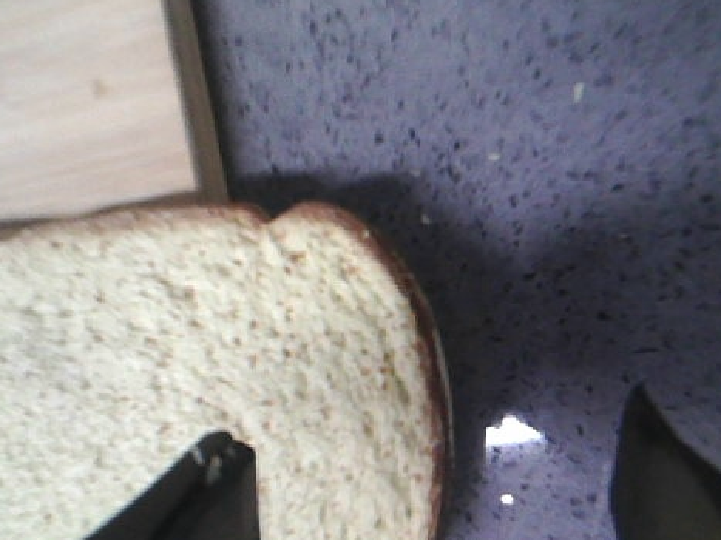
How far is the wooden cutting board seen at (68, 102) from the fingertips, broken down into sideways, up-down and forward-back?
Move the gripper 3.8 in left, 1.6 in up and 4.4 in forward.
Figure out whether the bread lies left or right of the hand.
My answer: left.
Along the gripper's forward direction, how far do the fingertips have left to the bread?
3.1 in along the approach axis.
